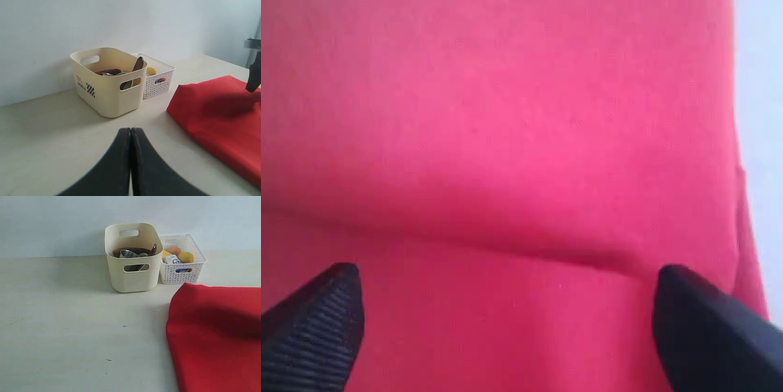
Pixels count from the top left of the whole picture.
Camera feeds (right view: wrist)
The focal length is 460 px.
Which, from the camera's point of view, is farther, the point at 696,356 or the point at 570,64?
the point at 570,64

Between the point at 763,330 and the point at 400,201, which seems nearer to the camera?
the point at 763,330

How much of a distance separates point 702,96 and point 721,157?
0.025 m

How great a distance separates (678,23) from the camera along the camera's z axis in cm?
16.9

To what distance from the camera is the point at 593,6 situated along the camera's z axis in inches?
6.63

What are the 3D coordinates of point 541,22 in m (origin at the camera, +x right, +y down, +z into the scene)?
(0.008, -0.066, 0.172)

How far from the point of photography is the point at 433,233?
0.199 m

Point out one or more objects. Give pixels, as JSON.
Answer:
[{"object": "cloth", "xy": [491, 103]}]

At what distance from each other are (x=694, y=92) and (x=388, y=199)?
130 mm

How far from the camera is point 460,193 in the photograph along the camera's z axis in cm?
19.3

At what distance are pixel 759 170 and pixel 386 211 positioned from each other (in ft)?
0.502

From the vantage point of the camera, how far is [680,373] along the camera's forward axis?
0.328 ft

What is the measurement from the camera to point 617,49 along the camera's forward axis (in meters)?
0.173

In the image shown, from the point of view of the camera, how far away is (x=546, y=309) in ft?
0.643

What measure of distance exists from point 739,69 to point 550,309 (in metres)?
0.119

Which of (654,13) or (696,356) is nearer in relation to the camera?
(696,356)

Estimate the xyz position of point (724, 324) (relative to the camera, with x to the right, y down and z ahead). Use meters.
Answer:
(0.038, 0.024, 0.090)

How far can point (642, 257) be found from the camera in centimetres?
19.3
